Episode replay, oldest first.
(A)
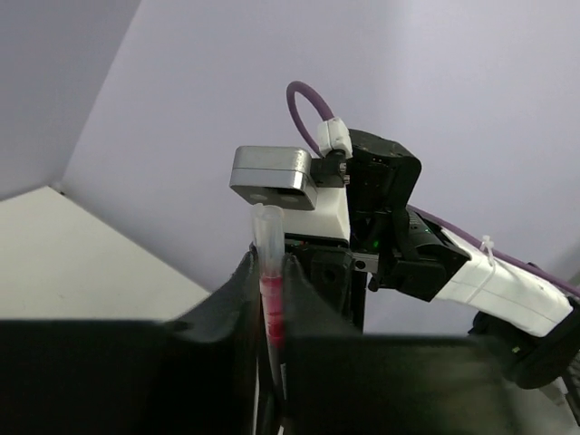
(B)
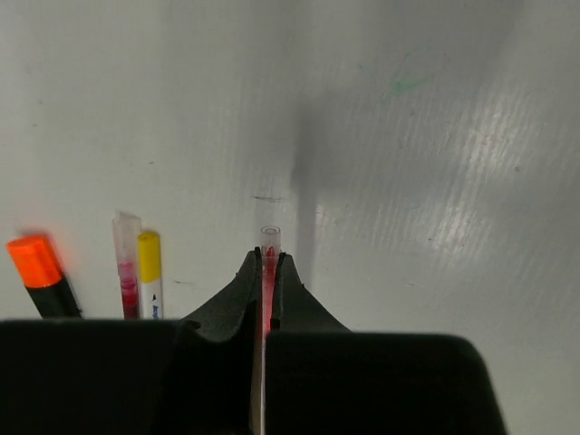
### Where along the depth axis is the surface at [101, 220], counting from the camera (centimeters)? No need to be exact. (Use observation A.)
Roughly 79 centimeters

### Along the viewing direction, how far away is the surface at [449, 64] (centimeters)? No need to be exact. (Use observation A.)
Roughly 61 centimeters

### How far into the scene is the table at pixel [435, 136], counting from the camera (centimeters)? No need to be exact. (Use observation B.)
Roughly 17 centimeters

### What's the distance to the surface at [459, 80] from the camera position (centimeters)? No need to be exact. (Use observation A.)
Roughly 62 centimeters

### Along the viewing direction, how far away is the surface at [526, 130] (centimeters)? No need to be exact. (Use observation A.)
Roughly 63 centimeters

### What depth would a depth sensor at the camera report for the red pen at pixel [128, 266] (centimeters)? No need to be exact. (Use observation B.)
Roughly 23 centimeters

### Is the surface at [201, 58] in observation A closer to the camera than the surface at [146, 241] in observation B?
Nope

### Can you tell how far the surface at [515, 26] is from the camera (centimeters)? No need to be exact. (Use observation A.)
Roughly 58 centimeters

